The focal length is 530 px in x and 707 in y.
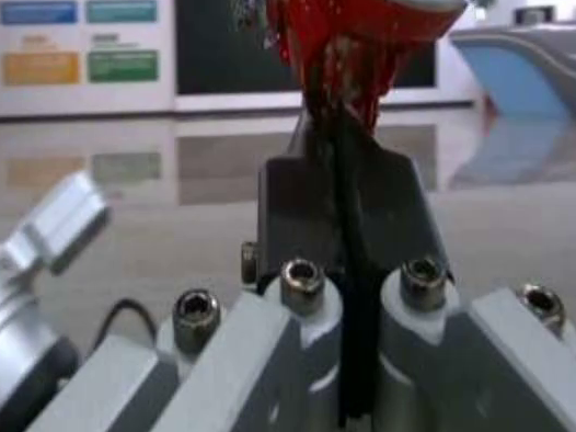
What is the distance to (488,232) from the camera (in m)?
2.146

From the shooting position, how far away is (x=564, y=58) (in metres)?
5.289

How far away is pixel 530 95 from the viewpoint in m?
5.442

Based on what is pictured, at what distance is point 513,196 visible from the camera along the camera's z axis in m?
2.545

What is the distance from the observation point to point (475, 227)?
7.240ft

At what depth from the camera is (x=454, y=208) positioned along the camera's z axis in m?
2.441

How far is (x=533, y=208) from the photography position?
241.6 cm
